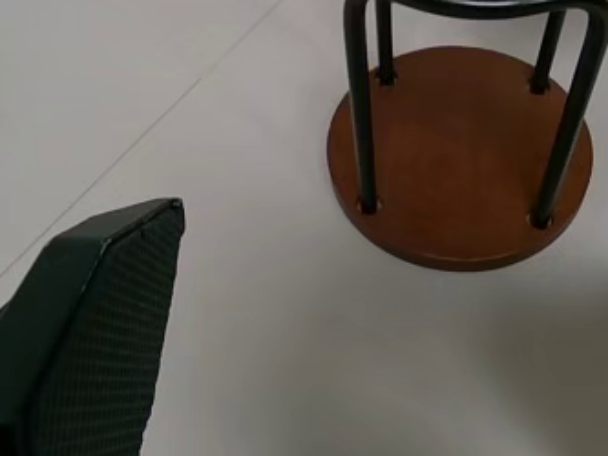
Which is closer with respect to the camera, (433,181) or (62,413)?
(62,413)

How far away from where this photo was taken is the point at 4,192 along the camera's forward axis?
1.110 feet

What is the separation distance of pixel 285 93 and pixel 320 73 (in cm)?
2.0

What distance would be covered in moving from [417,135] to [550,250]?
0.074m

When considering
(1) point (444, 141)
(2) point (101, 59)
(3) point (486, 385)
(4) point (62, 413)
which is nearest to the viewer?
(4) point (62, 413)

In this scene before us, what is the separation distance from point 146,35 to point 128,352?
324mm

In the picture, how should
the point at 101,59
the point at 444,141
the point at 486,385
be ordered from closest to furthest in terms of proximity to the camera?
the point at 486,385
the point at 444,141
the point at 101,59

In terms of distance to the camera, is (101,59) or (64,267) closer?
(64,267)

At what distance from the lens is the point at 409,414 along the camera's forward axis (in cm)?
24.6

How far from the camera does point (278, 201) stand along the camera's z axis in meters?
0.305

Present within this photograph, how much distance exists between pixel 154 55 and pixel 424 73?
0.464 ft

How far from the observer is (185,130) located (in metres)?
0.337

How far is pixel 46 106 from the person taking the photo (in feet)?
1.191

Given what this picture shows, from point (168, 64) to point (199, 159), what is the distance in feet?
0.221

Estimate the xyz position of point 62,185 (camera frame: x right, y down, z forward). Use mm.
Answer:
(-111, -20, 334)

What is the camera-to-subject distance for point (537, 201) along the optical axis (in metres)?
0.263

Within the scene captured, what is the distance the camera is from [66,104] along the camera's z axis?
0.361 meters

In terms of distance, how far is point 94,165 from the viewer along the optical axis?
33.7cm

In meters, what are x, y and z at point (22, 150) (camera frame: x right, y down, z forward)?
(-0.136, -0.038, 0.350)

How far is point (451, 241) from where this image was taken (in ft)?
0.895

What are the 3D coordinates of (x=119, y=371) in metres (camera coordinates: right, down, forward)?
(-0.020, 0.015, 0.079)

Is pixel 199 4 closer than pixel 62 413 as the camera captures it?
No

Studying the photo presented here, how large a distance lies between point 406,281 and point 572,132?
0.273ft
